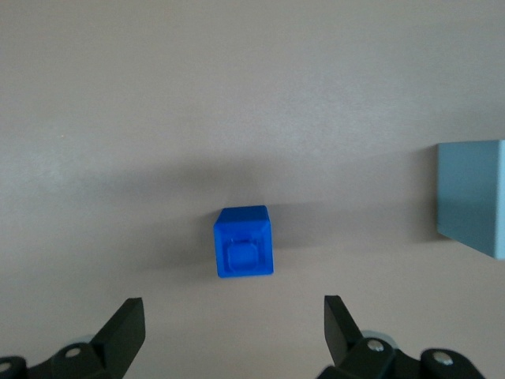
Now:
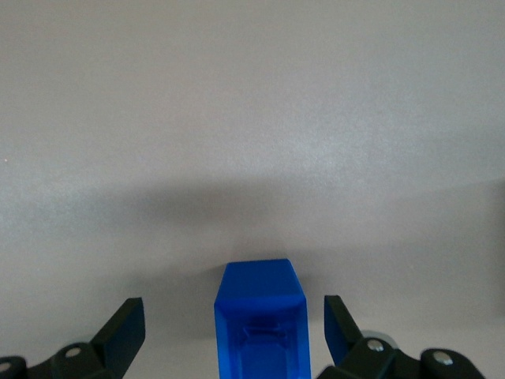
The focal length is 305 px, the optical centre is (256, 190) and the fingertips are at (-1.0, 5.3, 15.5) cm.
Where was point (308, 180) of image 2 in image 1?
[279, 150]
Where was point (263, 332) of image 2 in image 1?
[243, 241]
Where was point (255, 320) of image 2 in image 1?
[238, 235]
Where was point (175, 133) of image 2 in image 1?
[183, 116]
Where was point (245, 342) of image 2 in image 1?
[231, 244]
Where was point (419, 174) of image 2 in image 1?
[357, 145]
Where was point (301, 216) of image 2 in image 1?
[274, 175]
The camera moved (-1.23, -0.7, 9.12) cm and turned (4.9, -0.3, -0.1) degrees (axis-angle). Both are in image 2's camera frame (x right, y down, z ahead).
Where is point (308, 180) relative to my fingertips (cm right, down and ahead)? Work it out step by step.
In image 1: (279, 150)
Lens distortion: small
Corrected for the turn = (279, 150) rotated by (-4.9, 0.3, 0.1) degrees = (280, 176)
Shift in x = 280 − 308 = -28 px
Pixels from centre = 280 − 256 = 24 px
Depth = (focal length × move right − pixels from centre × move ahead) ÷ shift = (305 × (-1.23) − 24 × 9.12) ÷ (-28) = (-375.15 − 218.88) ÷ (-28) = -594.03 ÷ (-28) = 21.2 cm
Right of the camera = (x − centre x) × depth ÷ focal length = (308 − 256) × 21.2 ÷ 305 = 3.6 cm
Down from the camera = (y − centre y) × depth ÷ focal length = (180 − 190) × 21.2 ÷ 305 = -0.7 cm
Offset = (right, down, depth) − fingertips = (3.6, -0.7, 21.2) − (-1.0, 5.3, 15.5) = (4.6, -6.0, 5.7) cm
Is that point where the fingertips would close? no
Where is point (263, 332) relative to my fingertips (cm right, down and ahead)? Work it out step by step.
In image 1: (243, 241)
Lens distortion: small
Corrected for the turn = (243, 241) rotated by (-4.9, 0.3, 0.1) degrees = (244, 268)
Shift in y = 268 − 332 = -64 px
Pixels from centre = 268 − 190 = 78 px
Depth = (focal length × move down − pixels from centre × move ahead) ÷ shift = (305 × (-0.7) − 78 × 9.12) ÷ (-64) = (-213.5 − 711.36) ÷ (-64) = -924.86 ÷ (-64) = 14.5 cm
Right of the camera = (x − centre x) × depth ÷ focal length = (263 − 256) × 14.5 ÷ 305 = 0.3 cm
Down from the camera = (y − centre y) × depth ÷ focal length = (332 − 190) × 14.5 ÷ 305 = 6.8 cm
Offset = (right, down, depth) − fingertips = (0.3, 6.8, 14.5) − (-1.0, 5.3, 15.5) = (1.3, 1.5, -1.0) cm
Is that point where the fingertips would close? maybe
